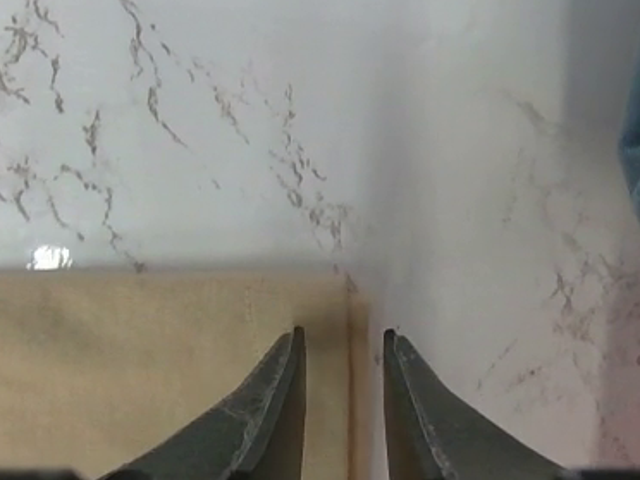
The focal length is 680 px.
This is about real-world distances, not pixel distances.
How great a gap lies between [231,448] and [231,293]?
8.0cm

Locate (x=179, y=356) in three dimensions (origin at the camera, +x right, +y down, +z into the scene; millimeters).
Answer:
(-34, 29, 166)

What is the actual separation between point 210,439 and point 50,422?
0.311 ft

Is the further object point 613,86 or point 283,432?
point 613,86

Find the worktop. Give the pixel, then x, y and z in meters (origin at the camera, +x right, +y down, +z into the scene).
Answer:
(148, 50), at (-0.040, -0.044, 0.160)

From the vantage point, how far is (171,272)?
0.16 m

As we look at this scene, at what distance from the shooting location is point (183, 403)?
0.548 ft

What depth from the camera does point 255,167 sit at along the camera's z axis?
0.16m

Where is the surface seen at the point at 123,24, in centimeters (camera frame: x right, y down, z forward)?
(-4.6, -5.0, 15.9)

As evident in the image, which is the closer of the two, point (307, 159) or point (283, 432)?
point (283, 432)

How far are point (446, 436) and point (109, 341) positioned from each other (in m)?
0.10

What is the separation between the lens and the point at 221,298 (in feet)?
0.54

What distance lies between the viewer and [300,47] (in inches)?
6.31

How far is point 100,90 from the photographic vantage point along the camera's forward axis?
160mm

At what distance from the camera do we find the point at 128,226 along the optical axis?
6.43 inches

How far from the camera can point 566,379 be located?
0.555 feet

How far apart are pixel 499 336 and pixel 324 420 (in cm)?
4.9
